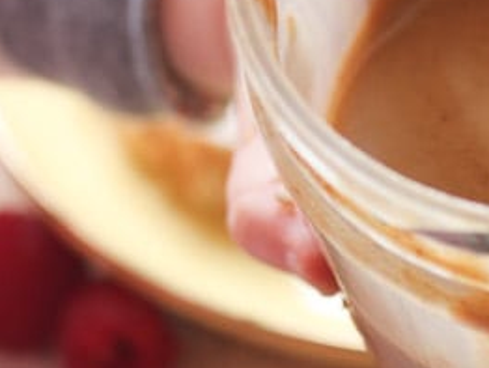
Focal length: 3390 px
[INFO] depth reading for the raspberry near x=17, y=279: 468 mm
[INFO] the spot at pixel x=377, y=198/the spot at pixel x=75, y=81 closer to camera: the spot at pixel x=377, y=198
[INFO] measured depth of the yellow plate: 484 mm
